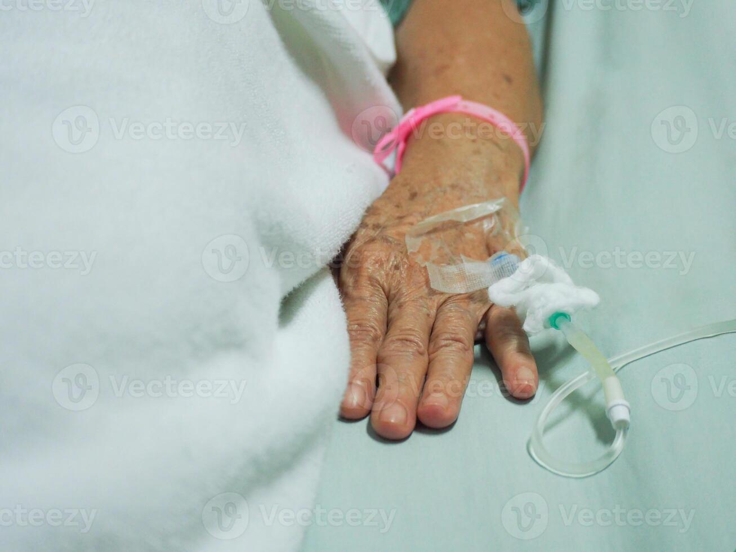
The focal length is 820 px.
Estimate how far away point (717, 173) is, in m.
0.366
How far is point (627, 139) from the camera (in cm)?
39.6
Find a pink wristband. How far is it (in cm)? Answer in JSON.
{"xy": [447, 107], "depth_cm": 45.2}
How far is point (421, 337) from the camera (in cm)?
33.7
